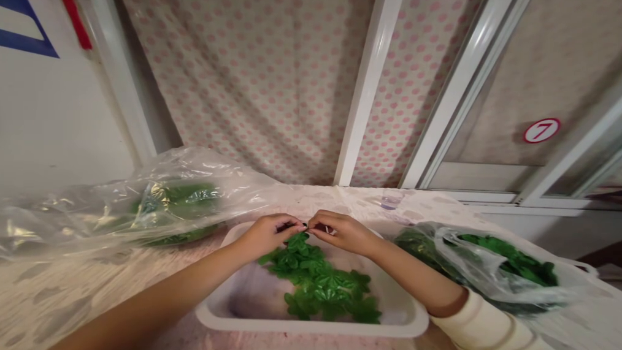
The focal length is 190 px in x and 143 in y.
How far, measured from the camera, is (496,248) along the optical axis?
1.160 ft

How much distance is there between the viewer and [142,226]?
29.5cm

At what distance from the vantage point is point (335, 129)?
0.796 metres

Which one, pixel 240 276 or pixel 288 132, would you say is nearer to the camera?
pixel 240 276

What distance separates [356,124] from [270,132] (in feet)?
1.093

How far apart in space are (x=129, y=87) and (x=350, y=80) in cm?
73.6

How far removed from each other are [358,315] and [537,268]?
320 millimetres

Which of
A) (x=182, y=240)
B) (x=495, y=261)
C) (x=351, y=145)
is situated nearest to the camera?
(x=495, y=261)

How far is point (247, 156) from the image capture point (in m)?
0.835

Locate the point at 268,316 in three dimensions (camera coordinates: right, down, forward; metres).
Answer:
(-0.062, 0.272, 0.256)

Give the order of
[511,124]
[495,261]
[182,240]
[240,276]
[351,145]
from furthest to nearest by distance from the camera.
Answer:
[511,124] → [351,145] → [182,240] → [240,276] → [495,261]

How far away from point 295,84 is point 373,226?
26.07 inches

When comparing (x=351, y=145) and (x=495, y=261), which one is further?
(x=351, y=145)

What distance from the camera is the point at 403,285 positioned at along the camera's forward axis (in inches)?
10.23

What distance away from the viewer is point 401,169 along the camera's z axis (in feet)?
3.000

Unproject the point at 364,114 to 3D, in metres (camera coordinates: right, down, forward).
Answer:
(0.173, -0.262, 0.675)

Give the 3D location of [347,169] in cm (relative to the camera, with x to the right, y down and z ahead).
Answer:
(13.7, -2.6, 77.2)

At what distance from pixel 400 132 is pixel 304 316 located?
829 mm

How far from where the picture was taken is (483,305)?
236mm

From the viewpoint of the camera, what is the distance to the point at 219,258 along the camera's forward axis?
233mm

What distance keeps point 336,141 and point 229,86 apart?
1.570ft

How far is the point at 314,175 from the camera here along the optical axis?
3.071 ft

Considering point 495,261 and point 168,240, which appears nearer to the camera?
point 495,261
